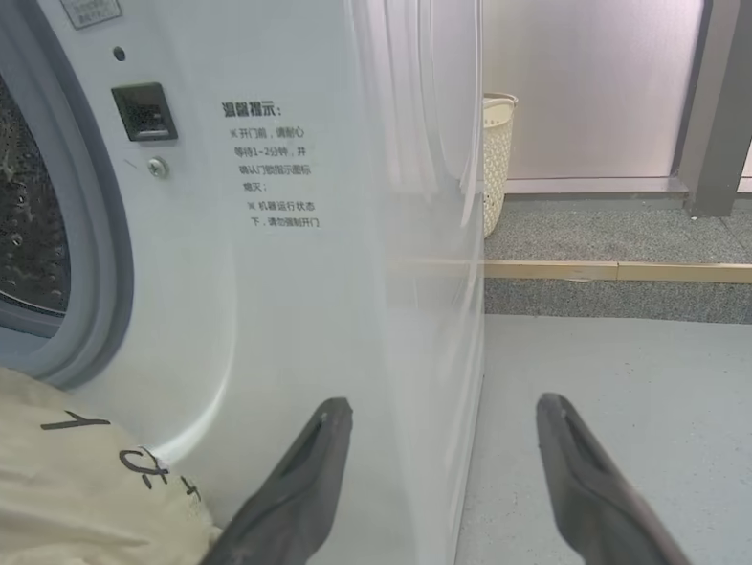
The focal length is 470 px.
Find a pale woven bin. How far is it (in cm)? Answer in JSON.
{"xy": [498, 101], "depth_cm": 76.7}
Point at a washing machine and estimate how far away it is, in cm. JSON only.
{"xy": [159, 202], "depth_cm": 21.8}
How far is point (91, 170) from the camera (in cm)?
21.2
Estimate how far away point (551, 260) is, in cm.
86.4
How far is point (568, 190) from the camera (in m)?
1.04
